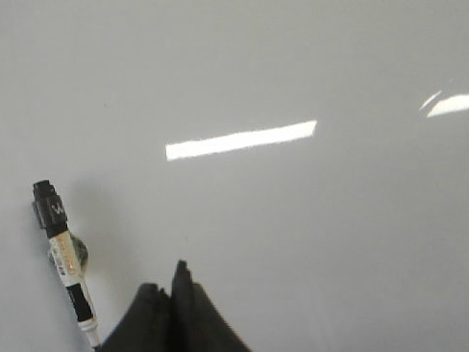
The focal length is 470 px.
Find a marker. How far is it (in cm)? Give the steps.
Pixel: (49, 209)
Edges: (56, 269), (79, 261)
Size in pixels = √((79 − 56)² + (269 − 261)²) = 24 px
True size ≈ 1.8 cm
Distance from the camera = focal length × true size ÷ size in pixels = 470 × 1.8 ÷ 24 = 35.2 cm
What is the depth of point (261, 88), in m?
0.388
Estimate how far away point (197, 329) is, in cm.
9.5
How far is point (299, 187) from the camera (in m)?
0.392
